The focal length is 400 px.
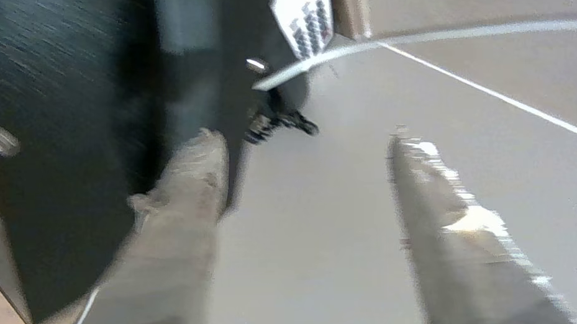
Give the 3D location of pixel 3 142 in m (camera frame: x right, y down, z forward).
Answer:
(-0.131, -0.009, 0.178)

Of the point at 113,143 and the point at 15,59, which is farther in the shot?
the point at 113,143

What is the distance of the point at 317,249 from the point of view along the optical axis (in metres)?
0.52

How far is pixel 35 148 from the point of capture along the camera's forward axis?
0.628 ft

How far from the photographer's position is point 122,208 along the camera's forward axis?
0.827 feet

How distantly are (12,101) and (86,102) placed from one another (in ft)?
0.12

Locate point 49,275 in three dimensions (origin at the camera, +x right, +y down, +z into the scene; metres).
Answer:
(-0.144, 0.069, 0.232)

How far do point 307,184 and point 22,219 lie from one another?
1.247 feet

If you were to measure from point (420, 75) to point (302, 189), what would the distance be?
212 millimetres

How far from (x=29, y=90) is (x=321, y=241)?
0.40 m

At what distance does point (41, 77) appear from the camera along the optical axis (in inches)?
7.01

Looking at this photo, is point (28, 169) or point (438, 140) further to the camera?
point (438, 140)

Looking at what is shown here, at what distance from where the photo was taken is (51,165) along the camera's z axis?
202mm

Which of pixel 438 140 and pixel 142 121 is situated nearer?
pixel 142 121

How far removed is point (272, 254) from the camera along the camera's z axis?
0.53 metres

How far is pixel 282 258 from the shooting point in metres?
0.53

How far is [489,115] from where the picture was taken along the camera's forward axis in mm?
477

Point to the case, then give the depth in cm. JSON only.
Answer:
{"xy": [33, 136], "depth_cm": 18.8}
